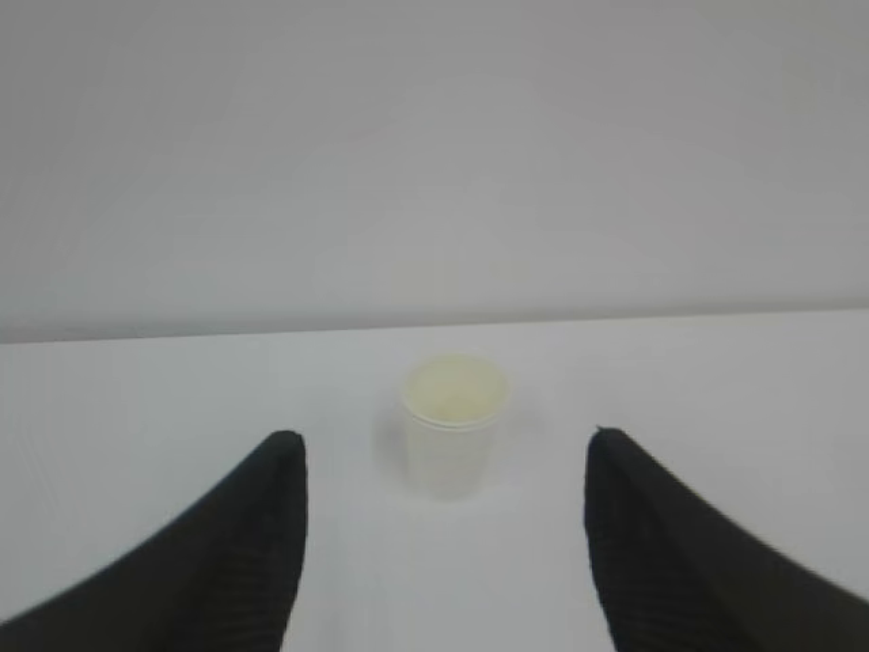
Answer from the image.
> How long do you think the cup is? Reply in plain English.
Measured along its longest side, the cup is about 0.096 m.
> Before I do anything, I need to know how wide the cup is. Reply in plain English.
Side to side, the width of the cup is about 0.059 m.
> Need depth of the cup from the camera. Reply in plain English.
The estimated depth of the cup from the camera is 0.450 m.
